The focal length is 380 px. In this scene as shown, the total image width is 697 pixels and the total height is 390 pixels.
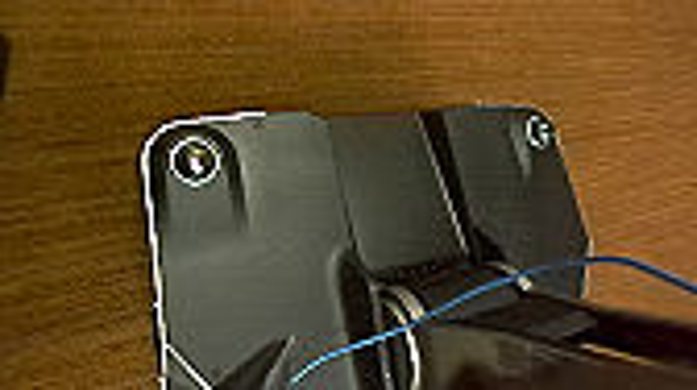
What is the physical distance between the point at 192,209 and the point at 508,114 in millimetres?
500

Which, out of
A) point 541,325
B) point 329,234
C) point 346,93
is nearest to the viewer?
point 541,325

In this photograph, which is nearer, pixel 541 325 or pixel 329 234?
pixel 541 325

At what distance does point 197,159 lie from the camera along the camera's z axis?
424 millimetres

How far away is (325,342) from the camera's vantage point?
0.43 m

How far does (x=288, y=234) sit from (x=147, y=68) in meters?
0.32

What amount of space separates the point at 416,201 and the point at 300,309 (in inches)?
9.21

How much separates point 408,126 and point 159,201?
0.38 m

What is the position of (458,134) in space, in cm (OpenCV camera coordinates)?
(16.8, -9.2, 57.5)

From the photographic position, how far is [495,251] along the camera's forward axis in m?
0.54

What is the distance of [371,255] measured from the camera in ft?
1.66

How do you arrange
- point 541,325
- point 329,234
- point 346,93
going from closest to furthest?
point 541,325
point 329,234
point 346,93

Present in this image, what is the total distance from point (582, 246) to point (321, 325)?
46.6 centimetres

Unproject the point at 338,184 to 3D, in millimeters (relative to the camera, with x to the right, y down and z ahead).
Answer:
(-13, -14, 487)

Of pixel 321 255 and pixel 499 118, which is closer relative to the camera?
pixel 321 255

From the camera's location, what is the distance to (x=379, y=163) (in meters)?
0.56

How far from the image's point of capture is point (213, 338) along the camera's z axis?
0.41 meters

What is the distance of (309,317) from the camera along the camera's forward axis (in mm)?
433

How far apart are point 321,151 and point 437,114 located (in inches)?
8.28

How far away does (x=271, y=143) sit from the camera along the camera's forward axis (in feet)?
1.55

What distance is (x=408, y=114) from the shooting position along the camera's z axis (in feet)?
2.02

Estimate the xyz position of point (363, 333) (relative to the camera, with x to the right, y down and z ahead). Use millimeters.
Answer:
(17, 160, 433)

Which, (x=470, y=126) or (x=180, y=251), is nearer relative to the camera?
(x=180, y=251)
